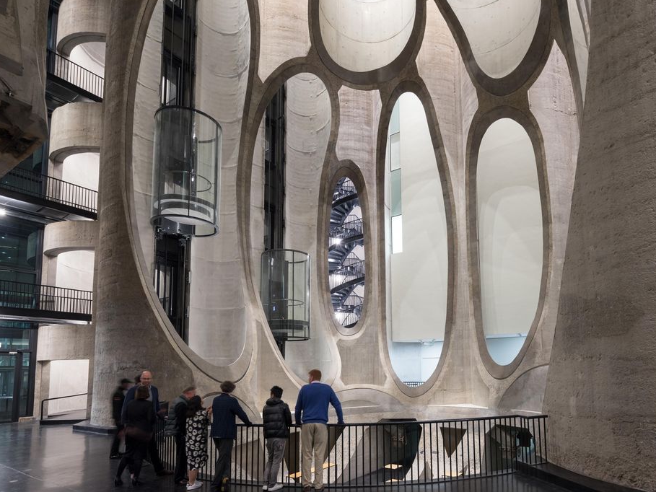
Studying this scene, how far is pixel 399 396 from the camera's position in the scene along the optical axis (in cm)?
2283

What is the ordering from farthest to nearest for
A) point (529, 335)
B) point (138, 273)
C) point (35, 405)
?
point (35, 405) > point (529, 335) > point (138, 273)

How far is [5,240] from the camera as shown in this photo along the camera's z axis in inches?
837

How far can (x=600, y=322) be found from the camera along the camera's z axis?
7.65m

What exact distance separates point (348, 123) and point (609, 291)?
1919cm

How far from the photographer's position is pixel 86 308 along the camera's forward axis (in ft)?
76.4

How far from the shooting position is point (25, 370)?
2131cm

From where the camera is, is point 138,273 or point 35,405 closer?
point 138,273

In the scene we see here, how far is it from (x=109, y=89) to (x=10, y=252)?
28.2ft

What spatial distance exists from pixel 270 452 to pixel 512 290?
623 inches

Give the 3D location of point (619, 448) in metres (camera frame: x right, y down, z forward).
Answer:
(3.53, 2.45, 7.14)

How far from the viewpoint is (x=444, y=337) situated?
21528 mm

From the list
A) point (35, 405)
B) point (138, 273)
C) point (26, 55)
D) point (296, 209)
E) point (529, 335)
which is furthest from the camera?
point (296, 209)

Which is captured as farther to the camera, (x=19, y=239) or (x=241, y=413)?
(x=19, y=239)

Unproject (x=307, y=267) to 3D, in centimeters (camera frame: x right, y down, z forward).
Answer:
(-81, 85, 2340)

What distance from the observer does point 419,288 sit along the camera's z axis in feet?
96.5

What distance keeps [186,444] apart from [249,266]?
10.5 m

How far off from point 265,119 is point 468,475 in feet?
77.1

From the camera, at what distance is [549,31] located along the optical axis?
16451 mm

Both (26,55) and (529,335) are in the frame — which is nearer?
(26,55)

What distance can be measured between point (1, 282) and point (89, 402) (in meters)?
5.71

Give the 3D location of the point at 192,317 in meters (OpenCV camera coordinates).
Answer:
(-4.84, 2.56, 20.83)

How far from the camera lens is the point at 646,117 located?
7.22m
